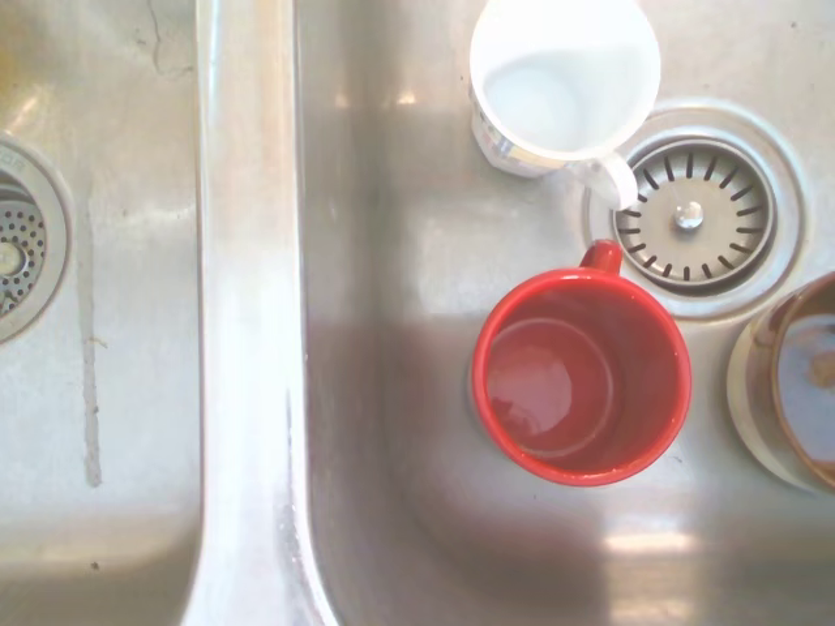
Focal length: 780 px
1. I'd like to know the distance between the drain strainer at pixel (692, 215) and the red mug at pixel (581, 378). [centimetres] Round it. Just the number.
11
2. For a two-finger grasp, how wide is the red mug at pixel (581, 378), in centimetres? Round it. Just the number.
10
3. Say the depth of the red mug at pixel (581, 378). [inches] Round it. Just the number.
17
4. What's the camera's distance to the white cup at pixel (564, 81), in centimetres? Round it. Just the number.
42
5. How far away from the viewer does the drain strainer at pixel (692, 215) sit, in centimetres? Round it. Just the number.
43
